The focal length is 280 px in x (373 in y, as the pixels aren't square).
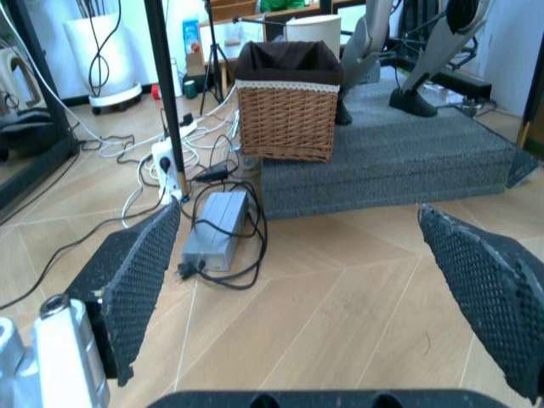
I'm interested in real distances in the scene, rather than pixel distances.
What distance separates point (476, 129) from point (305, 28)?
2.311 feet

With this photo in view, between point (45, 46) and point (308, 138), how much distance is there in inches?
104.46

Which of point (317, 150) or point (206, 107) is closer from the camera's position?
point (317, 150)

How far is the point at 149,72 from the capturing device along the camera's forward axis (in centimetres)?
241.8

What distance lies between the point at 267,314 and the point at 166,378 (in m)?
0.237

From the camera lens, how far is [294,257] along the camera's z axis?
771 millimetres

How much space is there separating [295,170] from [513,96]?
3.906 ft

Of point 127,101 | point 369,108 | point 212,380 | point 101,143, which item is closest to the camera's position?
point 212,380

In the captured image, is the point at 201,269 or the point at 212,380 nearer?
the point at 212,380

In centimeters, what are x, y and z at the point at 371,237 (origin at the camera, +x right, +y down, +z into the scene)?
(29.4, 7.6, 79.3)

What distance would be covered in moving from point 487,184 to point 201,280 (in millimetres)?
902

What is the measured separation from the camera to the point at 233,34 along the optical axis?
205.5 cm

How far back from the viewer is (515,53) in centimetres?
126.9

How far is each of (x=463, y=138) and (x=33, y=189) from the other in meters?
1.813

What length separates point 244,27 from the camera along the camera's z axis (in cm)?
203.5

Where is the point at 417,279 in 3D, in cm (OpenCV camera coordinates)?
(36.3, 14.2, 67.2)

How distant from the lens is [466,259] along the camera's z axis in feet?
0.312

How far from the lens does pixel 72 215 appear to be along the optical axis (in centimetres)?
108.0

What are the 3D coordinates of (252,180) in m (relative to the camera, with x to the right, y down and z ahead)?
(-0.070, -0.067, 1.099)

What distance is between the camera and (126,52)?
2.112 m

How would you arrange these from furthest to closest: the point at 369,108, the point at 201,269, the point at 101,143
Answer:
the point at 101,143, the point at 369,108, the point at 201,269

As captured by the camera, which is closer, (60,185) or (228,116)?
(60,185)

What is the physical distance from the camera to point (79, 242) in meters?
0.940
